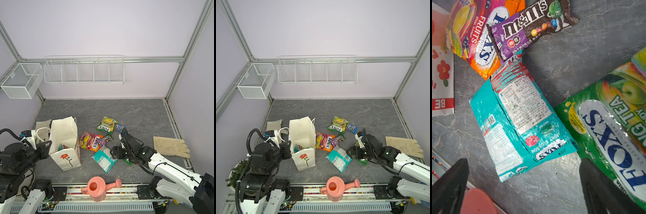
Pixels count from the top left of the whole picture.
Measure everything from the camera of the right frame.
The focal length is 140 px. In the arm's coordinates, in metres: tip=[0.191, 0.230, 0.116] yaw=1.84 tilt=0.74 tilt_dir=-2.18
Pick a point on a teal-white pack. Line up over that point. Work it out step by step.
Teal-white pack: at (516, 118)
Going straight down, the gripper lands at: (551, 141)
Gap right in the image ≈ -0.041 m
Gap up in the image ≈ 0.022 m
Image right, in the arm's axes = (cos(yaw), sin(yaw)) = (cos(1.84), sin(1.84)) = (-0.266, 0.964)
Image up, in the arm's axes = (-sin(yaw), cos(yaw)) = (-0.964, -0.266)
Move = gap right × image right + gap up × image up = -0.041 × (-0.266, 0.964) + 0.022 × (-0.964, -0.266) = (-0.010, -0.045) m
New position = tip + move = (0.191, 0.230) + (-0.010, -0.045) = (0.181, 0.185) m
Length of the move = √((-0.010)² + (-0.045)²) = 0.046 m
Lined up before the move (within 0.02 m)? 0.046 ≥ 0.02, so no
